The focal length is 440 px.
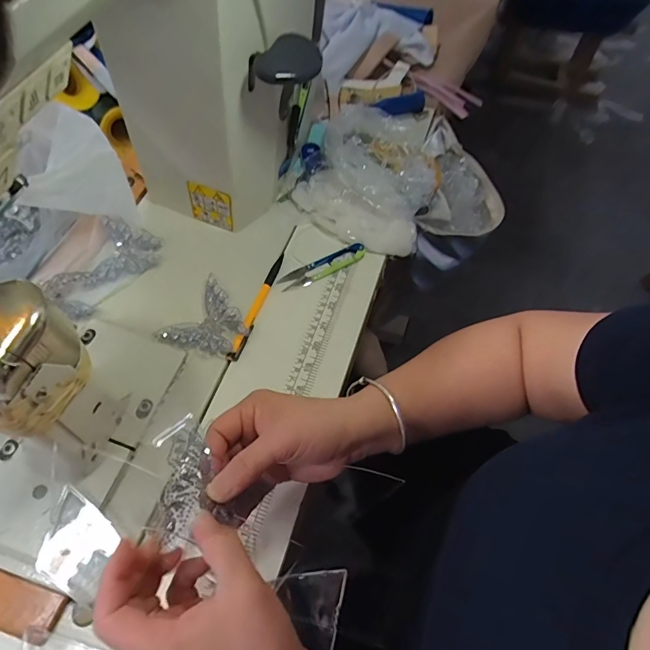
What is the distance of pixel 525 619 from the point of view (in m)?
0.230

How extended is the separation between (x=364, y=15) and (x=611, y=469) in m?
0.696

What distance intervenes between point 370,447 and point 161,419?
198 mm

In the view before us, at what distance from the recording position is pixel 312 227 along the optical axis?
0.517 meters

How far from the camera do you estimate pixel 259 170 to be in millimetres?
469

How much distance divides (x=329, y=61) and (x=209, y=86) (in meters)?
0.364

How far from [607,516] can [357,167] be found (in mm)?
362

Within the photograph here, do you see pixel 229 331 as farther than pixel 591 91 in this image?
No

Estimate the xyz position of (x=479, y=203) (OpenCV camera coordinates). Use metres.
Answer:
(0.216, -0.169, 0.610)

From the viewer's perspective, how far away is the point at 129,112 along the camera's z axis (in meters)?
0.403

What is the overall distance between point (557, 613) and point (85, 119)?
53.2cm

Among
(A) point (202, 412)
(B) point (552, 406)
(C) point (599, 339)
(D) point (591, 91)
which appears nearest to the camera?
(C) point (599, 339)

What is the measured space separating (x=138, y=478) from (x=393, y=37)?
0.721 meters

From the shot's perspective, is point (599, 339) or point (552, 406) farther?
point (552, 406)

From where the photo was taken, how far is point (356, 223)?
0.495 m

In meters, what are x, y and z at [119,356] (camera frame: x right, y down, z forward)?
(-0.196, 0.030, 0.416)

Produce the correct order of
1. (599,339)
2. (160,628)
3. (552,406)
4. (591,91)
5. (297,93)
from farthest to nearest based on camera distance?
(591,91), (297,93), (552,406), (599,339), (160,628)

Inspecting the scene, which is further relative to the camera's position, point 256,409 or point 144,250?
point 144,250

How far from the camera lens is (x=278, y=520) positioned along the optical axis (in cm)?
35.7

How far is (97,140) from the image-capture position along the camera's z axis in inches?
17.15

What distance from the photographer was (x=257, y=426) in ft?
1.027

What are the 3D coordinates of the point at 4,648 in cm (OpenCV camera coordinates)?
(-23.2, 23.5, 31.7)

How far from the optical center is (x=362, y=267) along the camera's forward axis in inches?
19.30
